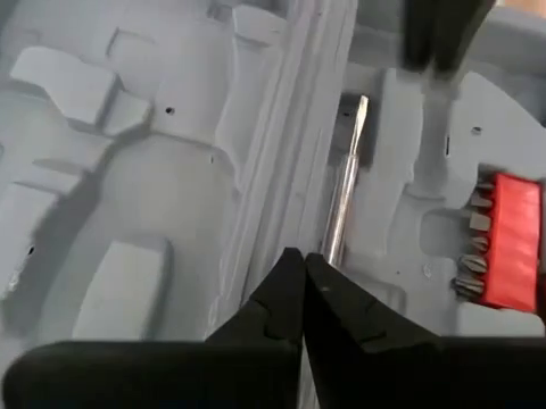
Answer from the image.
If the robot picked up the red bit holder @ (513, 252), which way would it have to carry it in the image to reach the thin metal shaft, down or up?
up
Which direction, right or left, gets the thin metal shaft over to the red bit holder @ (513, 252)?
right
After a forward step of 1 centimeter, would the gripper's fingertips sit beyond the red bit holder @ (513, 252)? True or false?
false
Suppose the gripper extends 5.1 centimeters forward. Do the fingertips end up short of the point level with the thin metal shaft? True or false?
false
